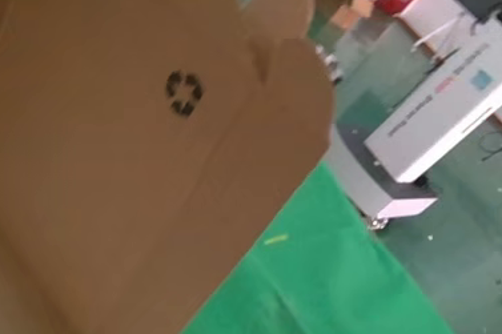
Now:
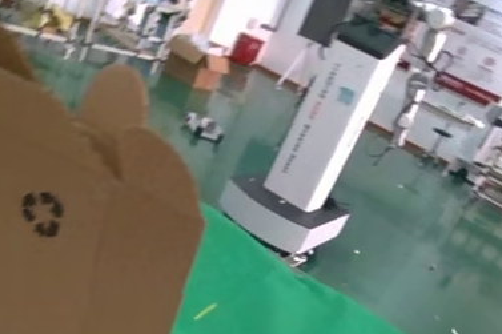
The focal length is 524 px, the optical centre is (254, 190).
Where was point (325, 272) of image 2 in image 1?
[393, 244]
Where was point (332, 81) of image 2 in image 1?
[473, 61]
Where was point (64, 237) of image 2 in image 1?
[194, 121]
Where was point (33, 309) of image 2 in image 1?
[143, 180]
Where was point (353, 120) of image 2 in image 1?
[479, 107]
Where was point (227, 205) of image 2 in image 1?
hidden
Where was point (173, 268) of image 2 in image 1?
[281, 189]
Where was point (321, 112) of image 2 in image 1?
[449, 88]
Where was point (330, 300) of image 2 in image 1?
[394, 272]
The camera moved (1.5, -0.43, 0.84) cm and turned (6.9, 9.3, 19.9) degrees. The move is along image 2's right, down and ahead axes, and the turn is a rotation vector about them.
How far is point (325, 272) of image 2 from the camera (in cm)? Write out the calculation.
Same point in image 1: (393, 244)
Lens distortion: small
Corrected for the turn = (393, 244) rotated by (-6.9, -9.3, -19.9) degrees = (328, 269)
Disparity in x = 328 - 325 = 3 px, too small to triangulate
Estimated depth ≈ 284.6 cm
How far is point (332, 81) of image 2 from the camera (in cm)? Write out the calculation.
Same point in image 1: (473, 61)
Lens distortion: small
Corrected for the turn = (473, 61) rotated by (-6.9, -9.3, -19.9) degrees = (334, 82)
Disparity in x = 334 - 332 = 2 px, too small to triangulate
Estimated depth ≈ 241.0 cm
